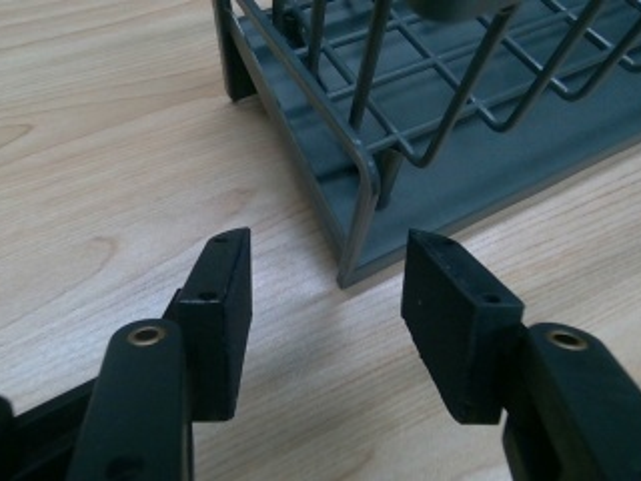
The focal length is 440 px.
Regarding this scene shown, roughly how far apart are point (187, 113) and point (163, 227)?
53mm

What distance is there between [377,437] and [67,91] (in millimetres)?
174

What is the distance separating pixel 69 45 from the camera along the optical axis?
0.598 feet

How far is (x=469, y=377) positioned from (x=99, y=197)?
0.439 feet

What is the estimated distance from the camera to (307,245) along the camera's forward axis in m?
0.151

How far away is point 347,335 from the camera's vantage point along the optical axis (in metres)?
0.138

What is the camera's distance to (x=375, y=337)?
0.139 meters

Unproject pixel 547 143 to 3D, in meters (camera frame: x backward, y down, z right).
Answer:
(-0.169, -0.036, 0.085)

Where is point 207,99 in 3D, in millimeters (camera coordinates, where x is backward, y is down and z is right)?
(-177, -58, -47)

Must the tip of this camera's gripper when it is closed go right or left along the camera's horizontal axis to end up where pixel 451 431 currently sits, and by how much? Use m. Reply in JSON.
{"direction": "right", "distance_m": 0.037}

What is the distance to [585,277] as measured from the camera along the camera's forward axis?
0.516 feet

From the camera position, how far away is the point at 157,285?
0.138 metres

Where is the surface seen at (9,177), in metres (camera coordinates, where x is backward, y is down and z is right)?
(-0.149, -0.023, -0.114)

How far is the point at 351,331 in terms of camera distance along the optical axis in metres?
0.139

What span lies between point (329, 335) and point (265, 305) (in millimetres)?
22

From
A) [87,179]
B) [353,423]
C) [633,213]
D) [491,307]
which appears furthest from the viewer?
[633,213]

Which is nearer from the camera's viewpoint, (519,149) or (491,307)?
(491,307)

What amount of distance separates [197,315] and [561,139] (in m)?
0.158

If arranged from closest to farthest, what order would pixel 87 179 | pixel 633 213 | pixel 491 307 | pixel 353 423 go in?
1. pixel 491 307
2. pixel 353 423
3. pixel 87 179
4. pixel 633 213

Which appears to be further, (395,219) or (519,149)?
(519,149)

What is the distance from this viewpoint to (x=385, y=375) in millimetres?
134

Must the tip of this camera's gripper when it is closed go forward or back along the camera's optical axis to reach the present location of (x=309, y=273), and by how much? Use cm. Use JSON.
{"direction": "forward", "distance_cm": 3.2}

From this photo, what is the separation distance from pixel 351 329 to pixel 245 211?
5.5 cm

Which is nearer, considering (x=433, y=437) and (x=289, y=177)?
(x=433, y=437)

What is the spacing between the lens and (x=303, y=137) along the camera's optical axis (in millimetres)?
127

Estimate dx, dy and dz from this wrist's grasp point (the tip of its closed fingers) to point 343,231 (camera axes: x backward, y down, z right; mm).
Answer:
(-16, -10, 6)

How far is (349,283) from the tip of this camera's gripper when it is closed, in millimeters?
31
